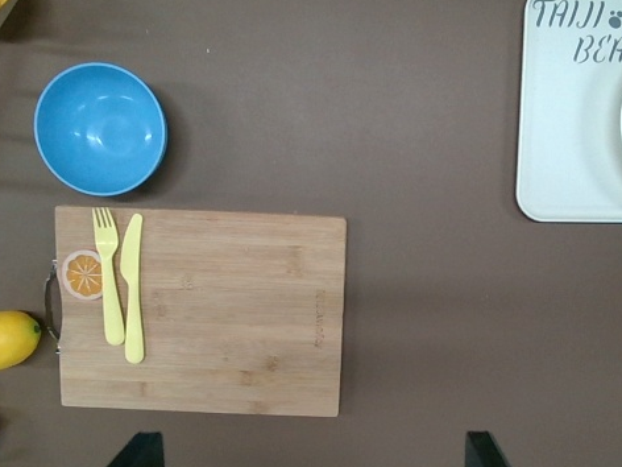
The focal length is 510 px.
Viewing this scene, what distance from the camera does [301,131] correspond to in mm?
588

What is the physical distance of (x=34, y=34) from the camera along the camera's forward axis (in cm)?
59.7

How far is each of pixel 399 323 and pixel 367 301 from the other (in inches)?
1.88

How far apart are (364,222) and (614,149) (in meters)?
0.301

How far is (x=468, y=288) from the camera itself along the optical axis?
59.0cm

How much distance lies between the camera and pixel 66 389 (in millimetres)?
618

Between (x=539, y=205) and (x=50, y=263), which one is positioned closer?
(x=539, y=205)

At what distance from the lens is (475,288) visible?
58.9 cm

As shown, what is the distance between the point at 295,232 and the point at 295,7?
0.822ft

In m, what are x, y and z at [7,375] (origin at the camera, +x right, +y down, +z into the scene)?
(-0.365, 0.171, 0.634)

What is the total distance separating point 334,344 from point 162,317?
20.1 cm

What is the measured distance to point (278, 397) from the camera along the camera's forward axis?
602 millimetres

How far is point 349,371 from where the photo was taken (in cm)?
60.7

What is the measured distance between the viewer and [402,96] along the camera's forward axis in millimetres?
577

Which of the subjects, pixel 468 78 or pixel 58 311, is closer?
pixel 468 78

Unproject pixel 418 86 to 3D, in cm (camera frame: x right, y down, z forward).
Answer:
(12.2, -16.6, 57.5)

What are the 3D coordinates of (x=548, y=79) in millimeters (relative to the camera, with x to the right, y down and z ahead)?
(270, -174, 564)

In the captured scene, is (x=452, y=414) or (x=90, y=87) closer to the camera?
(x=90, y=87)

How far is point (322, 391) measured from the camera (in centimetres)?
59.8

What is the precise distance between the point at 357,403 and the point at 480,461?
0.506 metres

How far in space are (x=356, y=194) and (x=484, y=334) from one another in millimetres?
226
